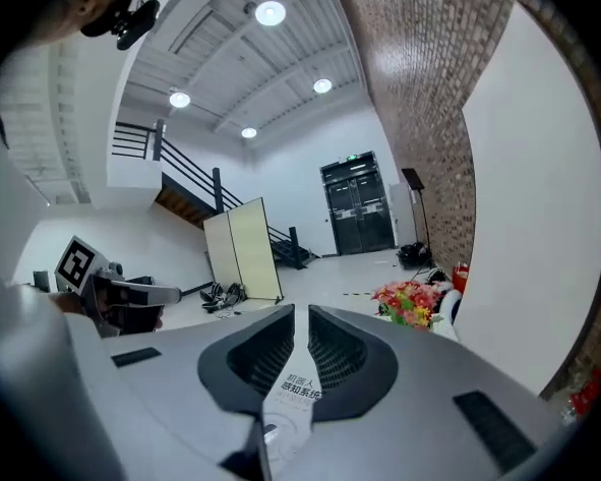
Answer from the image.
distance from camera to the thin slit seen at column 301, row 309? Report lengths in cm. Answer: About 215.8 centimetres.
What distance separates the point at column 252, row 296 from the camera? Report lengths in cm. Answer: About 287.4 centimetres.
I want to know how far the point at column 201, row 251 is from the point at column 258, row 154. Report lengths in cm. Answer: About 482.6 centimetres.
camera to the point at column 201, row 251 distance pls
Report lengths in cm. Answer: About 430.3 centimetres.
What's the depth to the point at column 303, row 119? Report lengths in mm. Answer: About 5062 millimetres.
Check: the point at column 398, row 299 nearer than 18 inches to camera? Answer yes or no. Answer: Yes.
